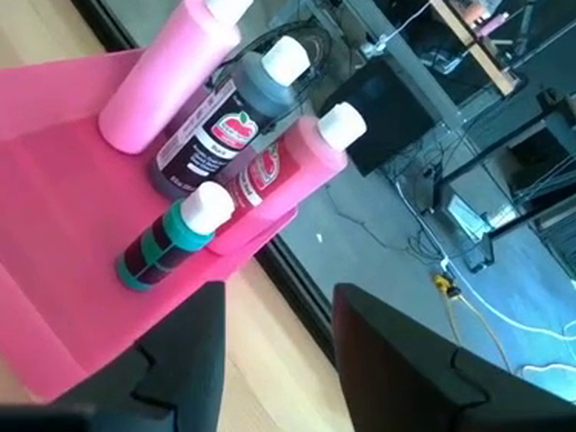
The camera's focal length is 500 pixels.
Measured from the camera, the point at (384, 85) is 2.707 meters away.
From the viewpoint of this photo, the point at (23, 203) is 0.321 meters away.
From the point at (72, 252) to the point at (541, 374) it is 3.282 meters.
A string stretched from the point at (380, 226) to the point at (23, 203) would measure 2.439 meters.
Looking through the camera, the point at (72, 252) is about 0.329 meters away.
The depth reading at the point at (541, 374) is 3.042 meters.
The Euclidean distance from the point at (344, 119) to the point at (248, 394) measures 0.214 meters.
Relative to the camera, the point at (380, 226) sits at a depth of 2.671 meters.
